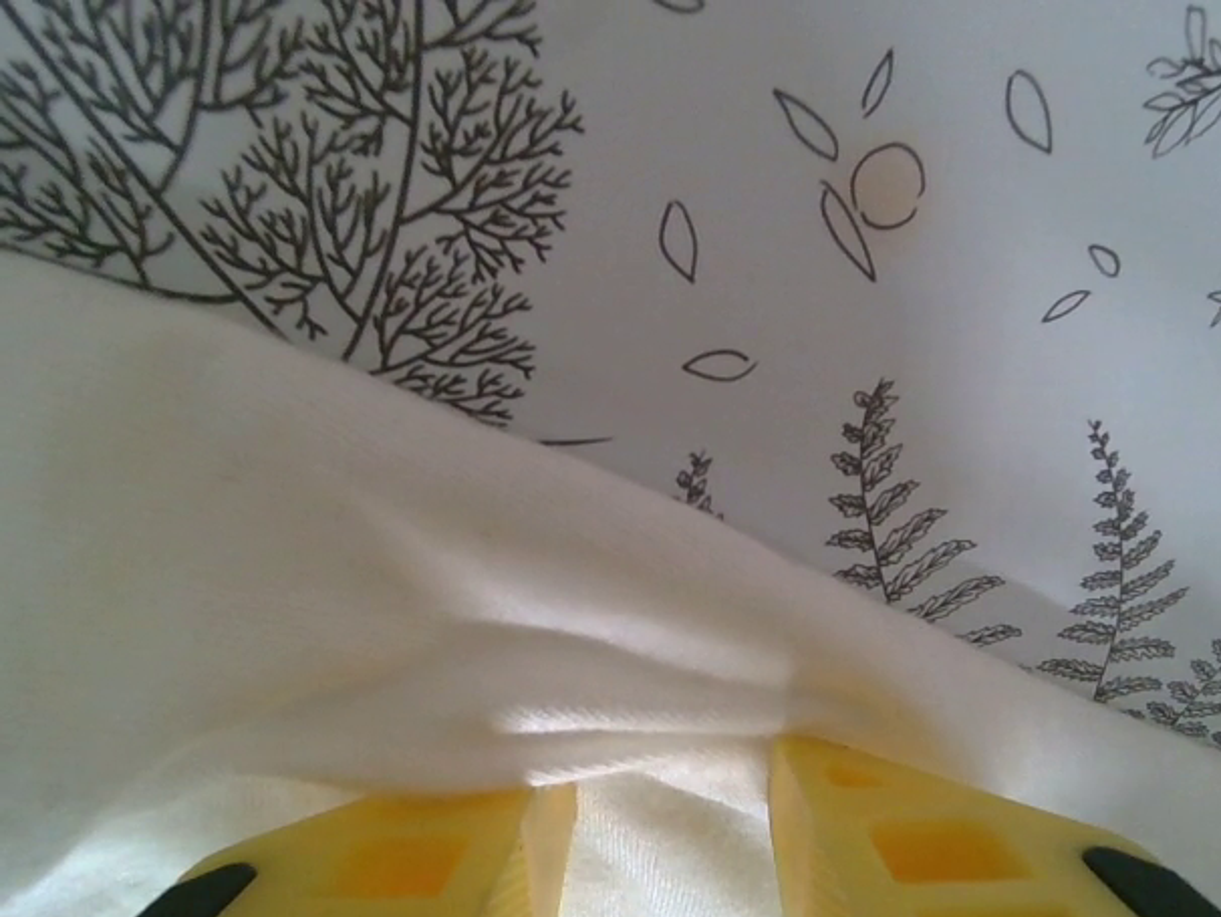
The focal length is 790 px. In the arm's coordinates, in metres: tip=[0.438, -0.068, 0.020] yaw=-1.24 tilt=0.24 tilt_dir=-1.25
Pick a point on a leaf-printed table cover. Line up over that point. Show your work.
Leaf-printed table cover: at (897, 283)
Spot straight below the gripper: (666, 772)
Error right in the image ≈ 0.023 m
Error up in the image ≈ 0.055 m
Image right, in the arm's axes = (cos(yaw), sin(yaw)) = (cos(-1.24), sin(-1.24)) = (0.325, -0.946)
Image up, in the arm's axes = (-sin(yaw), cos(yaw)) = (0.946, 0.325)
Move = error right · image right + error up · image up = 0.023 · (0.325, -0.946) + 0.055 · (0.946, 0.325) = (0.060, -0.004) m
New position = tip + move = (0.438, -0.068) + (0.060, -0.004) = (0.498, -0.072) m
Distance to move = √(0.060² + (-0.004)²) = 0.060 m
Lined up before the move (within 0.02 m)? 0.060 ≥ 0.02, so no
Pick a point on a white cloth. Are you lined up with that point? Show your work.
White cloth: at (285, 575)
Spot straight below the gripper: (666, 772)
Error right in the image ≈ -0.035 m
Error up in the image ≈ 0.034 m
Image right, in the arm's axes = (cos(yaw), sin(yaw)) = (cos(-1.24), sin(-1.24)) = (0.325, -0.946)
Image up, in the arm's axes = (-sin(yaw), cos(yaw)) = (0.946, 0.325)
Move = error right · image right + error up · image up = -0.035 · (0.325, -0.946) + 0.034 · (0.946, 0.325) = (0.021, 0.044) m
New position = tip + move = (0.438, -0.068) + (0.021, 0.044) = (0.459, -0.024) m
Distance to move = √(0.021² + 0.044²) = 0.049 m
Lined up (within 0.02 m)? 0.049 ≥ 0.02, so no
